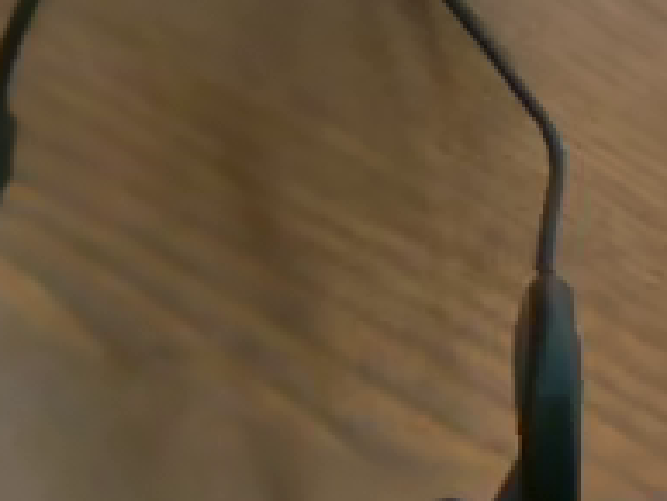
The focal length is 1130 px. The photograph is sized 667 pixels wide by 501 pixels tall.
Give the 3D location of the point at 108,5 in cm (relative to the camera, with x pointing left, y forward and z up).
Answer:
(6.6, 35.6, 7.5)

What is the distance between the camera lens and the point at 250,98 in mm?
363

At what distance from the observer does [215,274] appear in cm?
35.0

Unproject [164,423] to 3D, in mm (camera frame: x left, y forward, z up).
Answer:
(46, 338, -49)

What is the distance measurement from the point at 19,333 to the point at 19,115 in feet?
0.205

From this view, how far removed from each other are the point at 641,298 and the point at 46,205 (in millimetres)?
197

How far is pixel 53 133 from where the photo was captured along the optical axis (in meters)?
0.345

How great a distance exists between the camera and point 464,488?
36.0 centimetres

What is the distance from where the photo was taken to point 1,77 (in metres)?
0.342

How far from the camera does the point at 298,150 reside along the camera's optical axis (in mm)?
364

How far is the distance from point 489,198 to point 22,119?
0.481 ft

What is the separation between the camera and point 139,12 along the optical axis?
0.359 metres

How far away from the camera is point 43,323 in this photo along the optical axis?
334 mm

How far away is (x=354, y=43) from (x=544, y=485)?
298 millimetres

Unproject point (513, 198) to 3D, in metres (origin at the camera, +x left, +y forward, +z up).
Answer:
(-0.062, 0.382, 0.018)

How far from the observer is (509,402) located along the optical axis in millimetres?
368
